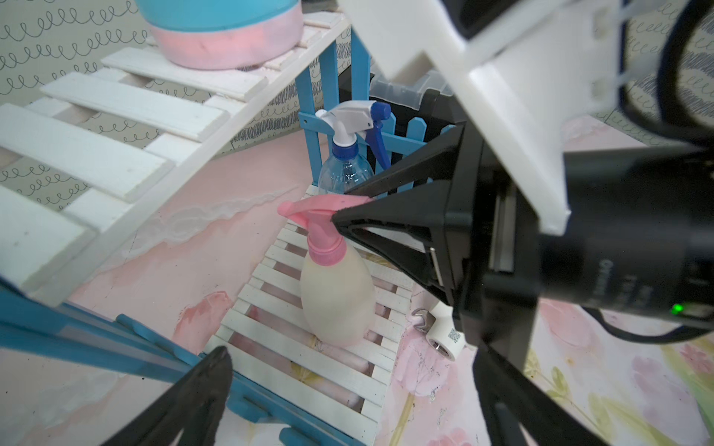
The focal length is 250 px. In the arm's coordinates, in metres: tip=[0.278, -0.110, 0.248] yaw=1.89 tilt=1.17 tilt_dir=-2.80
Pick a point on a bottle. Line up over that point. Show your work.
Bottle: pixel (335, 279)
Where the gripper would land: (364, 412)
Offset right in the picture ≈ -0.017 m
Offset up in the picture ≈ 0.073 m
Picture right, in the arm's axes = (cos(yaw), sin(yaw)) = (cos(1.89), sin(1.89)) = (-0.314, 0.949)
Picture up, in the arm's axes = (-sin(yaw), cos(yaw)) = (-0.949, -0.314)
Move = offset right * picture right + offset up * picture up = -0.017 * (-0.314, 0.949) + 0.073 * (-0.949, -0.314) = (-0.064, -0.039) m
Goal = tip + move = (0.278, -0.110) + (-0.064, -0.039) = (0.214, -0.149) m
Distance to move = sqrt((-0.064)^2 + (-0.039)^2) = 0.075 m
Lined up before the move (within 0.02 m)? 0.075 >= 0.02, so no
